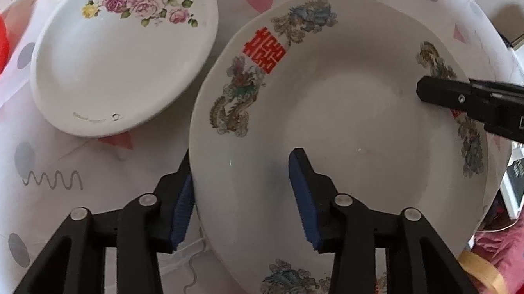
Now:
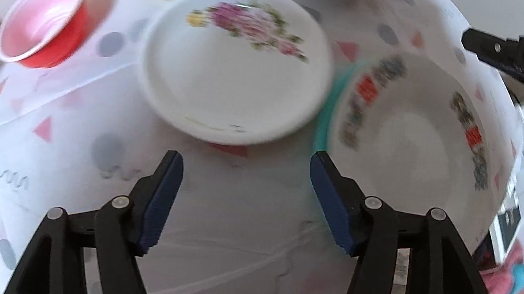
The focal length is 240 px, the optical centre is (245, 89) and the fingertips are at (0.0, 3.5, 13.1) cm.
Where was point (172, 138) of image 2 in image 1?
[66, 137]
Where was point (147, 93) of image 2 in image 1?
[35, 99]
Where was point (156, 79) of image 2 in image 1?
[48, 82]
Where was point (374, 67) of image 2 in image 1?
[276, 18]
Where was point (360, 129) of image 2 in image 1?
[251, 103]
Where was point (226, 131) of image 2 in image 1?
[104, 122]
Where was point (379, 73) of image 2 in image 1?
[286, 24]
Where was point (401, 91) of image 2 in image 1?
[331, 46]
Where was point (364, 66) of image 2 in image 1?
[261, 18]
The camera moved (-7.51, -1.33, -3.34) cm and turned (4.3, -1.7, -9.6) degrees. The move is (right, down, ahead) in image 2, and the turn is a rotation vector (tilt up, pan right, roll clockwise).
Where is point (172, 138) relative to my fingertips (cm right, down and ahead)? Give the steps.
Match in image 1: (66, 137)
Lens distortion: too large to triangulate
Estimated depth ≈ 17.1 cm
Right of the camera ≈ -5.4 cm
Down from the camera ≈ 3.7 cm
From the fingertips = (right, down, depth) - fingertips = (-5.4, 3.7, 17.1) - (0.0, 3.5, 13.1) = (-5.4, 0.2, 4.0) cm
Would closing now pinch that exact spot? no
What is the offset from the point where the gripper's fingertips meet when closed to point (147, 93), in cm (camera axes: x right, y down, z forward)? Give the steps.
Match in image 1: (35, 99)
Lens distortion: too large to triangulate
Estimated depth ≈ 16.1 cm
Right of the camera ≈ -7.0 cm
Down from the camera ≈ 0.3 cm
From the fingertips = (right, down, depth) - fingertips = (-7.0, 0.3, 16.1) - (0.0, 3.5, 13.1) = (-7.0, -3.2, 3.0) cm
Would closing now pinch that exact spot? no
